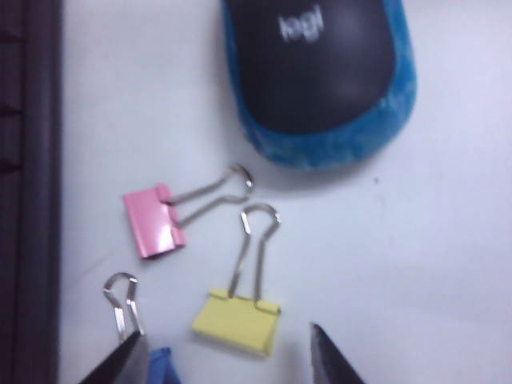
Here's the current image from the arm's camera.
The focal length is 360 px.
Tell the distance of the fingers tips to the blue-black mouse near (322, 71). 7.3 centimeters
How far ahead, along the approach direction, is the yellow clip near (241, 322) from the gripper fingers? 2.1 centimeters
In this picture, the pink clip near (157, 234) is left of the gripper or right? left
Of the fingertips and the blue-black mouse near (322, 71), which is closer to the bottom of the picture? the fingertips
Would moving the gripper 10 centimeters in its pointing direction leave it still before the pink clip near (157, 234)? no
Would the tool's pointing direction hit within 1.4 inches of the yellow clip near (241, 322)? yes
